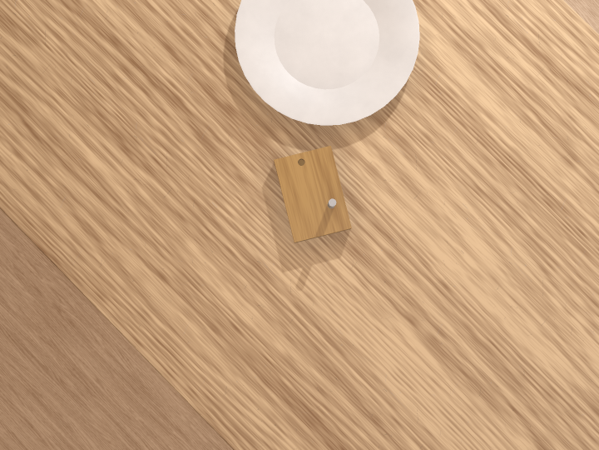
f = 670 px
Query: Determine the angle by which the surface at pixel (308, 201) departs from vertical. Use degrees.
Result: 90
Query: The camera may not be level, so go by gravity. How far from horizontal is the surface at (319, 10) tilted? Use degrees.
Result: 0
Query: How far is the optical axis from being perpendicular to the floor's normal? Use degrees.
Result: 87
